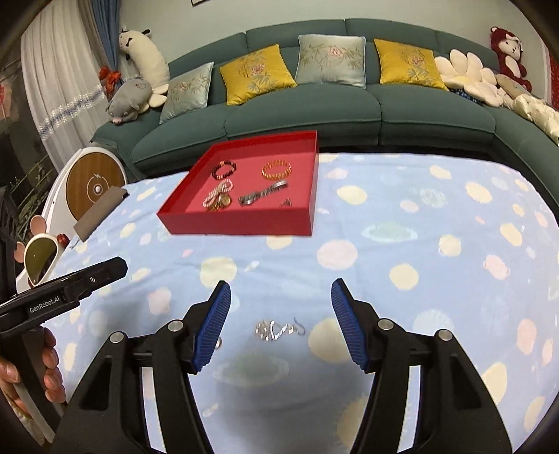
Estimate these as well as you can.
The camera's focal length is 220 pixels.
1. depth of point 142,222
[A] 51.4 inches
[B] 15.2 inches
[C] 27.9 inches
B
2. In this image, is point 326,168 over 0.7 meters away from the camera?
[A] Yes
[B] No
B
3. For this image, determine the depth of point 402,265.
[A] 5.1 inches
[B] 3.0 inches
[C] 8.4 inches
C
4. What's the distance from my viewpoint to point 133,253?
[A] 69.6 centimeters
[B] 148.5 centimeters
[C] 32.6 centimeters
C
